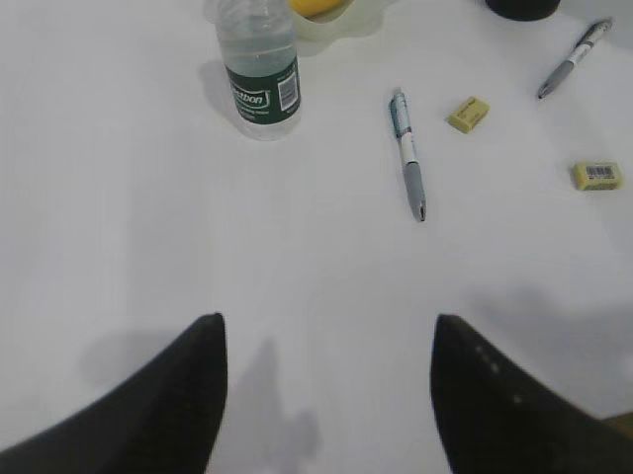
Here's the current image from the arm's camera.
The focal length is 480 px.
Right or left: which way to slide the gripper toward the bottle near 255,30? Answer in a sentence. The bottle near 255,30 is positioned to the gripper's left.
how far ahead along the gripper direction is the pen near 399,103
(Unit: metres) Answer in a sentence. Along the tool axis, the pen near 399,103 sits beyond the tool tip by 0.348 metres.
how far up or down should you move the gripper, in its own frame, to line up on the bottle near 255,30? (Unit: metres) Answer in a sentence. For the arm to point straight at the bottle near 255,30, its up/down shift in the gripper frame is 0.074 metres up.
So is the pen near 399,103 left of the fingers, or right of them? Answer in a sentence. With respect to the fingers, the pen near 399,103 is located on the right.
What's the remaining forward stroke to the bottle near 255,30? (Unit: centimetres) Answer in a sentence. Along the gripper's pointing direction, the bottle near 255,30 lies ahead of the fingertips by 27.2 centimetres.
